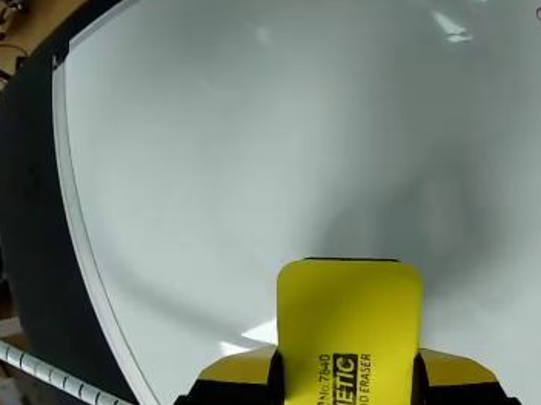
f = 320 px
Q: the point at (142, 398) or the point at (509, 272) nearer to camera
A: point at (509, 272)
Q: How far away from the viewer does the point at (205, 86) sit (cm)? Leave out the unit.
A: 18.8
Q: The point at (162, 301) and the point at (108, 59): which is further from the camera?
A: point at (108, 59)
